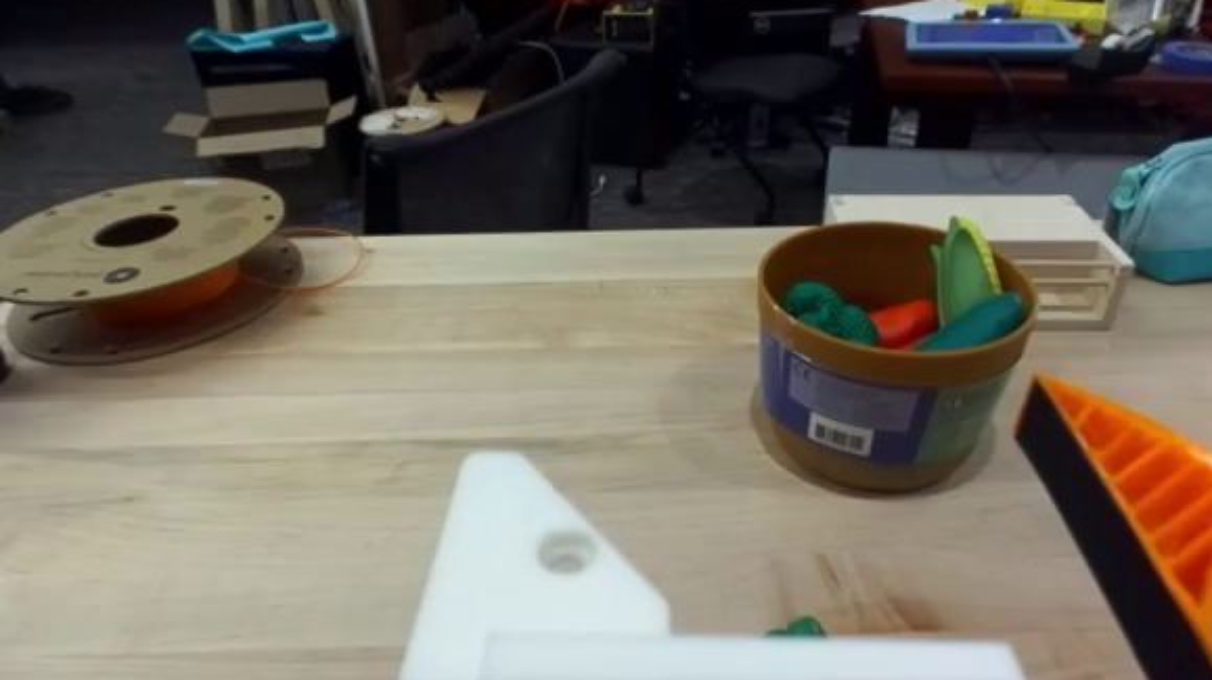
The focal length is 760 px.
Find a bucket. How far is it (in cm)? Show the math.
Position in the image: (890, 373)
Opposite edges: (761, 352), (1016, 364)
Span in pixels = √((1016 − 761)² + (364 − 352)²) = 255 px
Real span ≈ 12.0 cm
Distance = focal length × real span ÷ span in pixels = 760 × 12.0 ÷ 255 = 35.8 cm
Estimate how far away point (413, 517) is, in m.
0.40
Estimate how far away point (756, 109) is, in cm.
302.9
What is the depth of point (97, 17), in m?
4.77
